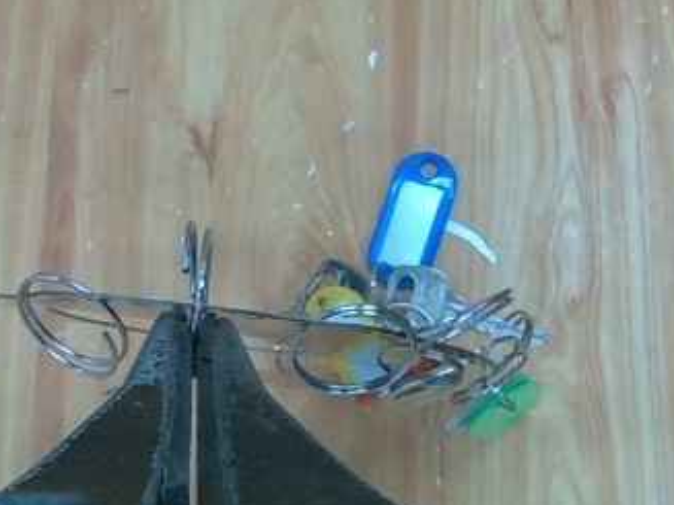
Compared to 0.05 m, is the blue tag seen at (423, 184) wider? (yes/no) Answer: no
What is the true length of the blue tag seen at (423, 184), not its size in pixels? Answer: 0.041 m
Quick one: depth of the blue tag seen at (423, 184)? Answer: 0.296 m
